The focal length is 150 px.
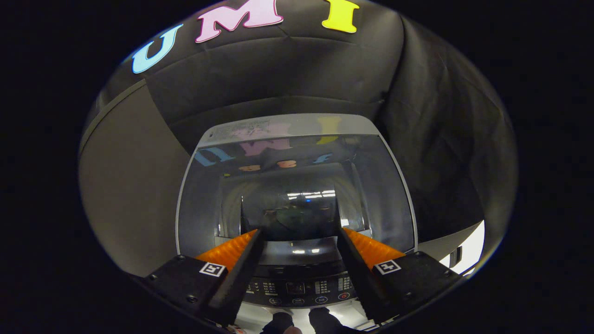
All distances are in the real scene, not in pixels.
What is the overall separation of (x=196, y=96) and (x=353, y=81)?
0.728 m

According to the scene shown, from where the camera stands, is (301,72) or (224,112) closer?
(301,72)

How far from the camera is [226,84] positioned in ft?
1.580

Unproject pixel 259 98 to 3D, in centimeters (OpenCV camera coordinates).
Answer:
(-18.2, -37.9, 58.2)

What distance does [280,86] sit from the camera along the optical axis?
21.58 inches

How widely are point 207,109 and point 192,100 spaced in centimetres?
9.8

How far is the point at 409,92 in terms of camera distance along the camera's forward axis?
1.523ft

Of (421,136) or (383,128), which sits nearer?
(421,136)

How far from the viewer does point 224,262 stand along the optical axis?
82 millimetres

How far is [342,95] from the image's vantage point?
622 mm

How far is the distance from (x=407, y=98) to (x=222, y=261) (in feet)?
2.780

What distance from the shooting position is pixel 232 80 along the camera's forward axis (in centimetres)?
47.5

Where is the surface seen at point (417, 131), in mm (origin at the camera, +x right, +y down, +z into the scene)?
(548, -224, 530)

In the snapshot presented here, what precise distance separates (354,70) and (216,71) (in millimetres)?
593

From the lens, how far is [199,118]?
1.926 ft

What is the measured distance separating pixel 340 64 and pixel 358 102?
25.6cm

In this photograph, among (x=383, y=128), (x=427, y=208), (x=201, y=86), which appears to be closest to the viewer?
(x=201, y=86)

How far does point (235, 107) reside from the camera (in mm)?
594

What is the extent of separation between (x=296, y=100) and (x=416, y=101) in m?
0.568

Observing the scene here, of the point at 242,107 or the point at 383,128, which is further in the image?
the point at 383,128

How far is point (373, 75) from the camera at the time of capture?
0.511m

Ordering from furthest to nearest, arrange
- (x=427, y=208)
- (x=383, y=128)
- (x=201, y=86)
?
1. (x=383, y=128)
2. (x=427, y=208)
3. (x=201, y=86)

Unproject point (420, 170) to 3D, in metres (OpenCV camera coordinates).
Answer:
(0.593, -0.013, 0.577)
